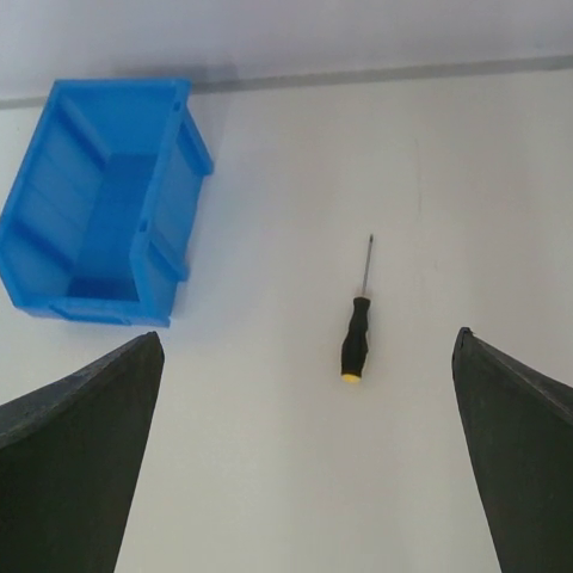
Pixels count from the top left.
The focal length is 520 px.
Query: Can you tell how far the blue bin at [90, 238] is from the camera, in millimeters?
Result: 587
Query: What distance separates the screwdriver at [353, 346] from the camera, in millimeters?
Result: 479
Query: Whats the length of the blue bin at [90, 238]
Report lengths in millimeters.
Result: 251
